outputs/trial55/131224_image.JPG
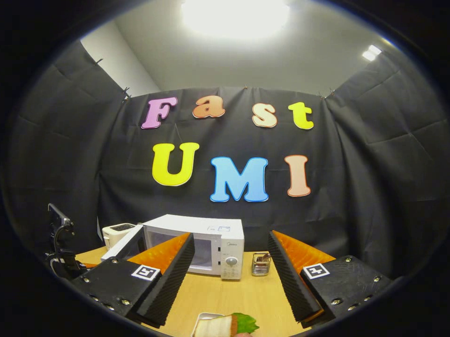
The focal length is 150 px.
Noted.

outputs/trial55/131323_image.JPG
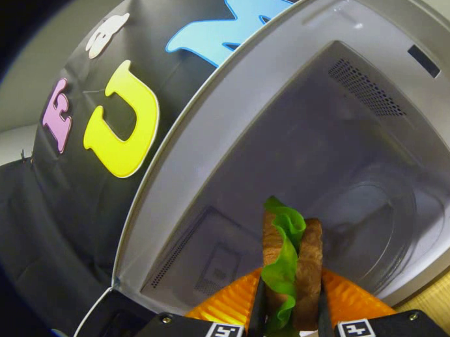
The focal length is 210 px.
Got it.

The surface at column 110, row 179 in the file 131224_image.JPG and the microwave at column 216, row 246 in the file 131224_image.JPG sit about 36.4 inches from each other.
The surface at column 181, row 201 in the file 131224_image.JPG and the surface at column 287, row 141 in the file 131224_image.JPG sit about 32.4 inches from each other.
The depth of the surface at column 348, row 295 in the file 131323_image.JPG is 3.1 inches.
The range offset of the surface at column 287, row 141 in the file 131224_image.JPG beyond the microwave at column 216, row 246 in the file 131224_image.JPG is 18.7 inches.
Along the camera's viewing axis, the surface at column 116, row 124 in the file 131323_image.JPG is 21.9 inches out.
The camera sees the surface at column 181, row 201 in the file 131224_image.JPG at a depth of 34.5 inches.
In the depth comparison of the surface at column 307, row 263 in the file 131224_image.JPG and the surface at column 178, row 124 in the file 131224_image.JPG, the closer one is the surface at column 307, row 263 in the file 131224_image.JPG.
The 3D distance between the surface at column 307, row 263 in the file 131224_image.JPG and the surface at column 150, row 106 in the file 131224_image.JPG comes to 54.1 inches.
